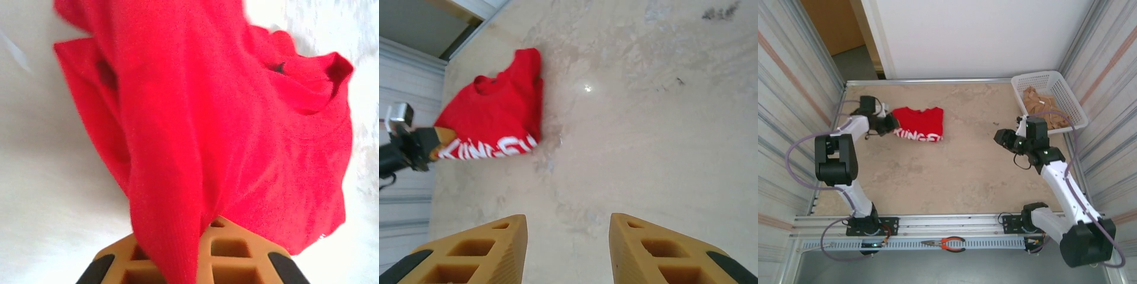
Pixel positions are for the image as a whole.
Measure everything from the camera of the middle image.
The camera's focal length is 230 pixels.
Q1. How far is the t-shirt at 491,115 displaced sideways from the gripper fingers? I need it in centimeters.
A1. left 13.6 centimeters

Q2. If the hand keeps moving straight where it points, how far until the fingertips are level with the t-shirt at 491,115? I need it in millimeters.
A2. approx. 311 millimeters

